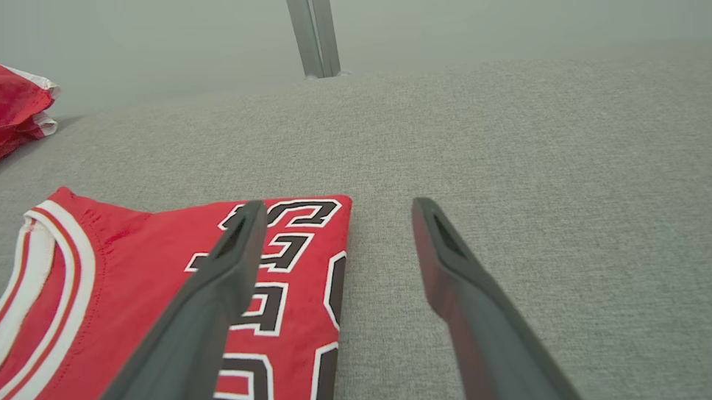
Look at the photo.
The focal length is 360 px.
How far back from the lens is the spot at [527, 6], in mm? 624 mm
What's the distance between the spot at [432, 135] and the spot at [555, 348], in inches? 6.8 in
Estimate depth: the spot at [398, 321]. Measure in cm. 19.3 cm
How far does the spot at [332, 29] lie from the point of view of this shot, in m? 0.664 m
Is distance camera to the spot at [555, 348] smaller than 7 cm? nope
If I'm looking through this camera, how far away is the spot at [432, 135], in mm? 296 mm
